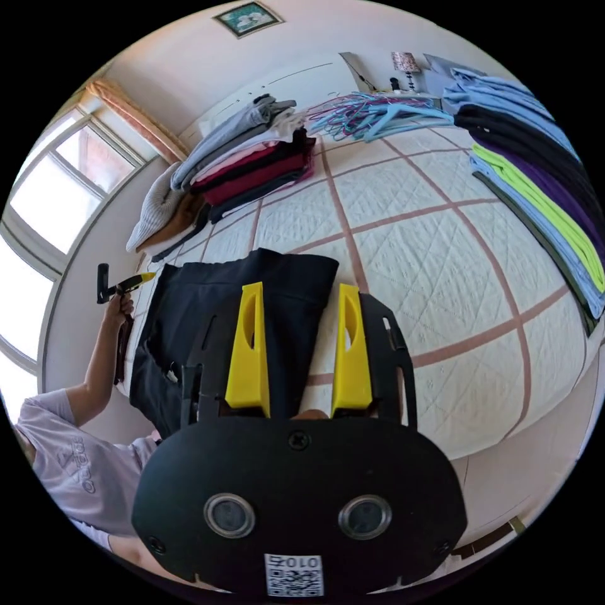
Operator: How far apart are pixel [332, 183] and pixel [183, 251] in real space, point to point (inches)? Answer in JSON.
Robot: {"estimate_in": 22.2}
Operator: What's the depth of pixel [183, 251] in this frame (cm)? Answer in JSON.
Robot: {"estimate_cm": 55.6}
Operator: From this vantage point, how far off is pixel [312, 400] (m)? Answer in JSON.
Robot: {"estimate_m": 0.201}
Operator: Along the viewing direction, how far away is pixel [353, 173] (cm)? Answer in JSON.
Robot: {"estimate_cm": 32.4}
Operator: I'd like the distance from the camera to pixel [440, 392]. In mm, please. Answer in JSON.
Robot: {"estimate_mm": 143}
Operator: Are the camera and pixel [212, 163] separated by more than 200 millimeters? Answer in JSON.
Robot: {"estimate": true}
